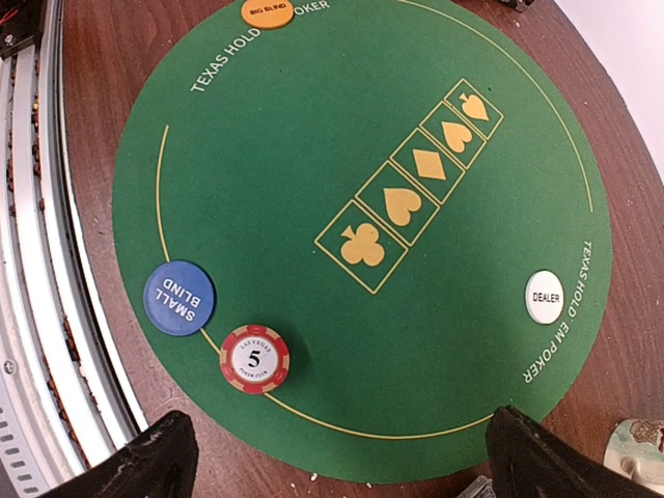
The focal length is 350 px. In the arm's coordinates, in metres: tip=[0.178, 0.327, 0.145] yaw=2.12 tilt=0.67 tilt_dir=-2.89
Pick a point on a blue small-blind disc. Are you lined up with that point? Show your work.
Blue small-blind disc: pixel (180, 298)
Going straight down, the gripper lands at: (296, 377)
Offset right in the image ≈ -0.077 m
Offset up in the image ≈ 0.051 m
Image right, in the arm's axes = (cos(yaw), sin(yaw)) = (cos(2.12), sin(2.12)) = (-0.522, 0.853)
Image up, in the arm's axes = (-sin(yaw), cos(yaw)) = (-0.853, -0.522)
Move = offset right × image right + offset up × image up = -0.077 × (-0.522, 0.853) + 0.051 × (-0.853, -0.522) = (-0.003, -0.092) m
New position = tip + move = (0.178, 0.327) + (-0.003, -0.092) = (0.175, 0.235) m
Length of the move = √((-0.003)² + (-0.092)²) = 0.092 m
Lined up (within 0.02 m)? 0.092 ≥ 0.02, so no
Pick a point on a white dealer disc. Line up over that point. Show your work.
White dealer disc: pixel (545, 298)
Going straight down, the gripper lands at: (296, 377)
Offset right in the image ≈ 0.215 m
Offset up in the image ≈ 0.048 m
Image right, in the arm's axes = (cos(yaw), sin(yaw)) = (cos(2.12), sin(2.12)) = (-0.522, 0.853)
Image up, in the arm's axes = (-sin(yaw), cos(yaw)) = (-0.853, -0.522)
Move = offset right × image right + offset up × image up = 0.215 × (-0.522, 0.853) + 0.048 × (-0.853, -0.522) = (-0.153, 0.158) m
New position = tip + move = (0.178, 0.327) + (-0.153, 0.158) = (0.025, 0.485) m
Length of the move = √((-0.153)² + 0.158²) = 0.220 m
Lined up before moving (within 0.02 m)? 0.220 ≥ 0.02, so no
